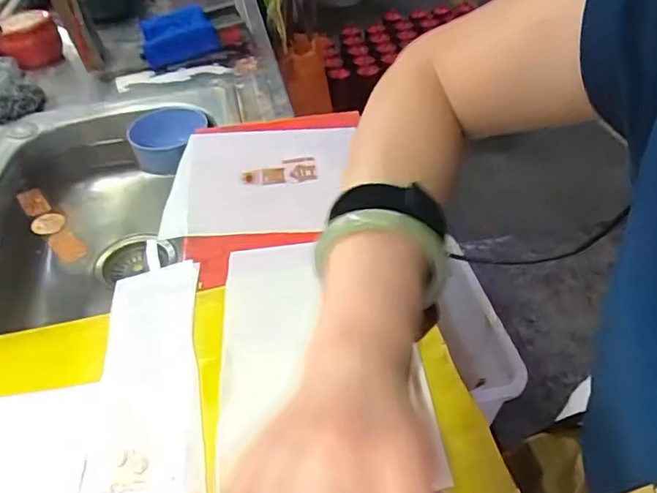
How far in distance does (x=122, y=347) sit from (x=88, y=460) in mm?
101

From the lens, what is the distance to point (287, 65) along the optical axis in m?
1.059

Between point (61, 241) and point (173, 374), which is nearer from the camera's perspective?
point (173, 374)

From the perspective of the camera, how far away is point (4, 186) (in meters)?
0.713

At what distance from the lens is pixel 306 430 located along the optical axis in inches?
7.50

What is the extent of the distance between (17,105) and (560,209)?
1.332m

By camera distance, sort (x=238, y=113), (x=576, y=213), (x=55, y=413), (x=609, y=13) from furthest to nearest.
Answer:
1. (x=576, y=213)
2. (x=238, y=113)
3. (x=55, y=413)
4. (x=609, y=13)

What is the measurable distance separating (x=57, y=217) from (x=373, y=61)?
1.653 meters

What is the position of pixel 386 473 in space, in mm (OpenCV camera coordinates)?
(18, 71, 170)

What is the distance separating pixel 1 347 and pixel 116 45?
28.14 inches

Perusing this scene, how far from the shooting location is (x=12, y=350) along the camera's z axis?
450 mm

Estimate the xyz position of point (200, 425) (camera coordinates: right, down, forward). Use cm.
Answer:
(-9.6, 13.4, 40.4)

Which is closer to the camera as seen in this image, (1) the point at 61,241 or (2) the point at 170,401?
(2) the point at 170,401

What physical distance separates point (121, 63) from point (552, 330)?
103.5 centimetres

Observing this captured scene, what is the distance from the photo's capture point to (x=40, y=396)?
426 mm

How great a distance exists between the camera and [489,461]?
1.171ft

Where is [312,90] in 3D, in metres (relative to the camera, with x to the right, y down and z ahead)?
(-0.036, -0.341, 1.180)

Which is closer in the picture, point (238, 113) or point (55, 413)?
point (55, 413)

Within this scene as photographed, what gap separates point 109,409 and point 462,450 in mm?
265

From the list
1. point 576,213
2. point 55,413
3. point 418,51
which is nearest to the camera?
point 418,51

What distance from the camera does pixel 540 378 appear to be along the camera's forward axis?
112.4 centimetres

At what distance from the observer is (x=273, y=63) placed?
885 mm

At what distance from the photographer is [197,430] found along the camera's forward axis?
1.312 feet
